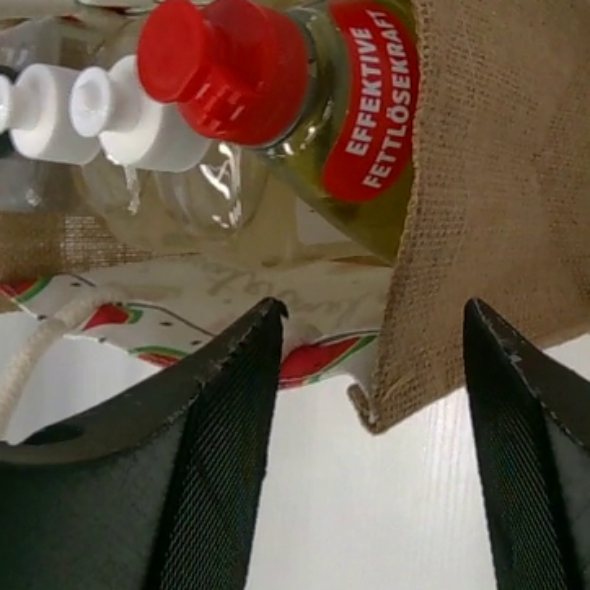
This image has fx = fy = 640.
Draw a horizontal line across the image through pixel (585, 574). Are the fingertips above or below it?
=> above
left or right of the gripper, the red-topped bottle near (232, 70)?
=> left
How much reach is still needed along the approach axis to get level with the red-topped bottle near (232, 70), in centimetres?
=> 1.7 centimetres
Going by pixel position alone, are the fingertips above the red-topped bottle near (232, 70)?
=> no
